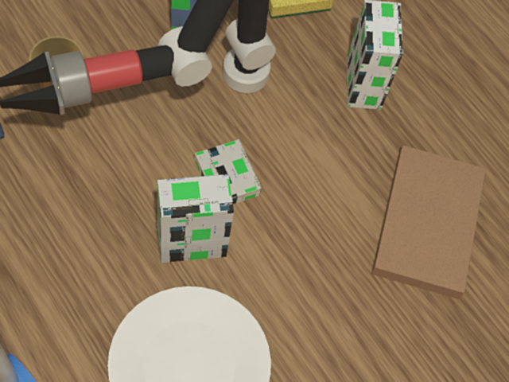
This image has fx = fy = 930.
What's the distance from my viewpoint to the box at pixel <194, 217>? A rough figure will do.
1.3m
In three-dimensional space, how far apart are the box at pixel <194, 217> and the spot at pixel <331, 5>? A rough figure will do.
0.6m
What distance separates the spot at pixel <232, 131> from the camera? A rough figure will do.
1.5m
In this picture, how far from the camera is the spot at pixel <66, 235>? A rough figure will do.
1.4m
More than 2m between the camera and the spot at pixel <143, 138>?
No
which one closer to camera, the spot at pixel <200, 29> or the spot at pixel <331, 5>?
The spot at pixel <200, 29>
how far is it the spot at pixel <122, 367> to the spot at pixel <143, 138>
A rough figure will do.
0.4m
